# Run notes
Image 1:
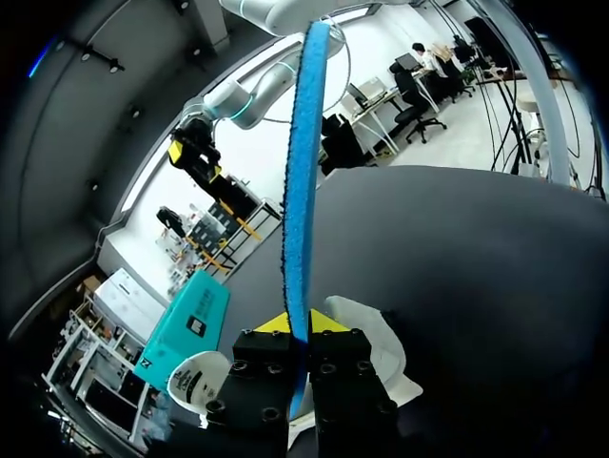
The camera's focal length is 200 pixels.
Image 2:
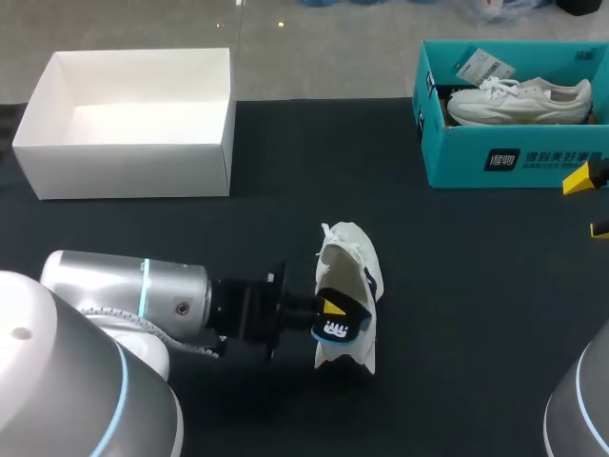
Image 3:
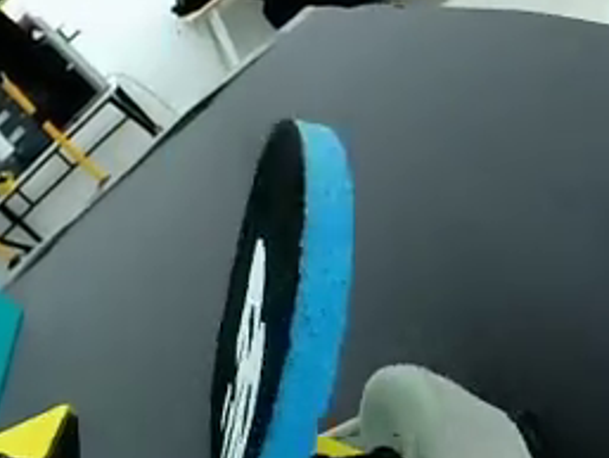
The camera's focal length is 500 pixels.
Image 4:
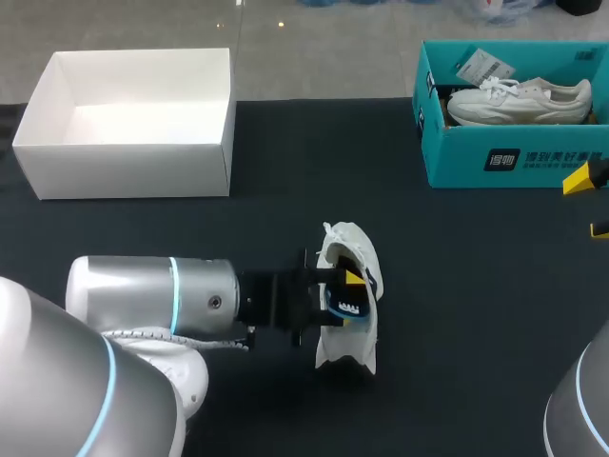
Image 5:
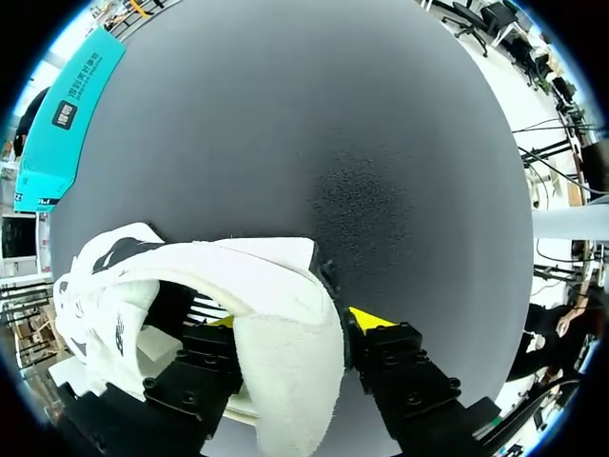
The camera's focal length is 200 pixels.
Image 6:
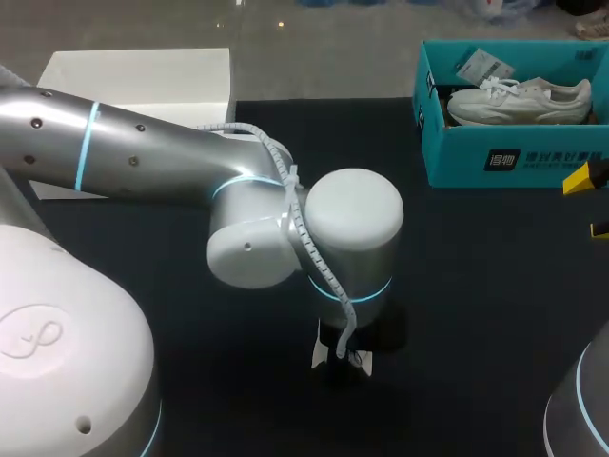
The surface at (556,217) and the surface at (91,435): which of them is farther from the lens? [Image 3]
surface at (91,435)

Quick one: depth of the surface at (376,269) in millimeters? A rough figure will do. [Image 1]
283

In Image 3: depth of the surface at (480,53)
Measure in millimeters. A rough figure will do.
411

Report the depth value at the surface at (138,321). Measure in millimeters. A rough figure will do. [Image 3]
439

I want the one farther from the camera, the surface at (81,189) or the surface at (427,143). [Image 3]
surface at (81,189)

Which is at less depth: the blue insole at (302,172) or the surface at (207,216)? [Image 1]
blue insole at (302,172)

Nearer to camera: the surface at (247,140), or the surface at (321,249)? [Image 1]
surface at (321,249)

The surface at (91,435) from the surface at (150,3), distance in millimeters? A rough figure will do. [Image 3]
2883

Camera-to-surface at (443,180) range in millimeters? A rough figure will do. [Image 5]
133

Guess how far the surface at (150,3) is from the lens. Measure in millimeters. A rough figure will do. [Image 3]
2689

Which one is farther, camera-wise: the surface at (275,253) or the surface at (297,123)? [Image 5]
surface at (297,123)

